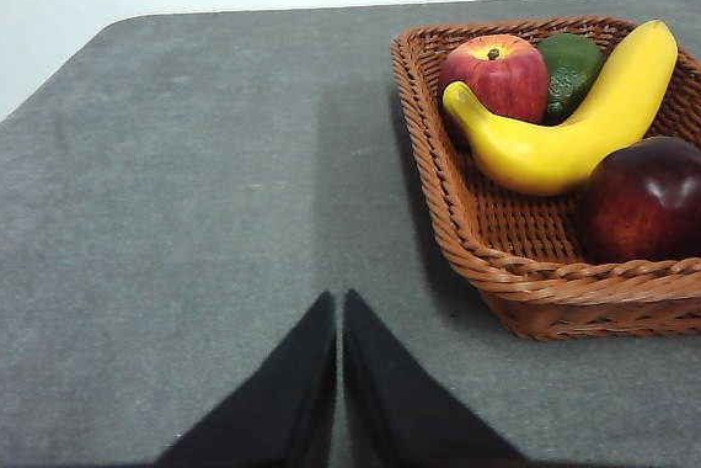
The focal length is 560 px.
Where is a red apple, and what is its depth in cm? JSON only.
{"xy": [501, 67], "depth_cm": 33.5}
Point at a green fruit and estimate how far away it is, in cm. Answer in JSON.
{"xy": [574, 58], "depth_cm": 37.8}
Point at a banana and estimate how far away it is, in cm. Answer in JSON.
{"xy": [534, 159], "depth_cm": 29.6}
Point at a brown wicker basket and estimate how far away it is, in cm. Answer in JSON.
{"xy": [512, 243], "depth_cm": 29.9}
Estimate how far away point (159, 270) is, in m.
0.30
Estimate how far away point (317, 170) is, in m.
0.38
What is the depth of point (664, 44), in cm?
35.7
